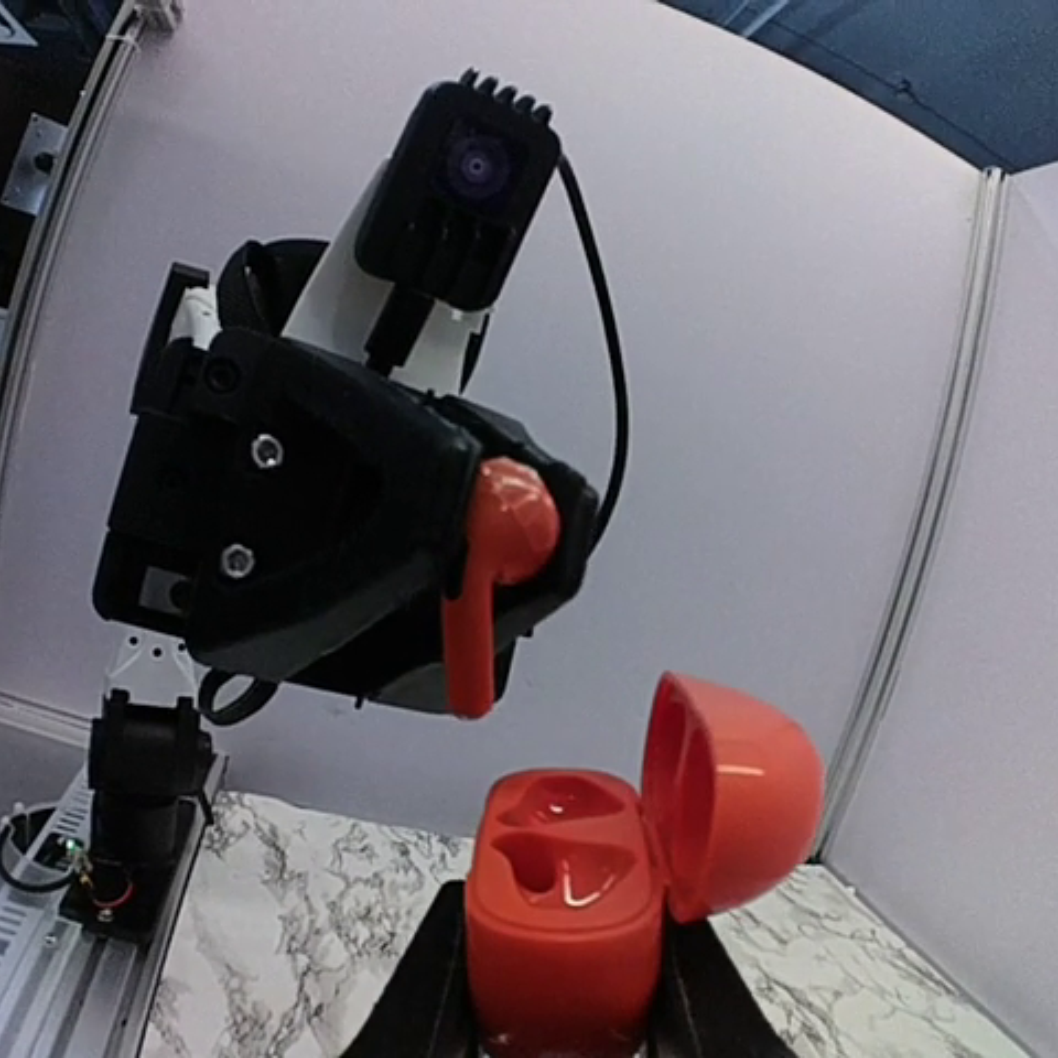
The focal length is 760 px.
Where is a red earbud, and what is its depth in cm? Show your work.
Location: (512, 523)
Edge pixels: (462, 717), (527, 468)
Size in the image = √((527 − 462)² + (717 − 468)²) = 257 px
Actual size ≈ 3.3 cm
Depth = focal length × actual size / size in the image = 760 × 3.3 / 257 = 9.8 cm
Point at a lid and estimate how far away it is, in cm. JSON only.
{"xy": [732, 772], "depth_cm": 6.9}
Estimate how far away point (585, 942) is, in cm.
6.4
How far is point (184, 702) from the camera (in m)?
0.465
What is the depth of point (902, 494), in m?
0.886
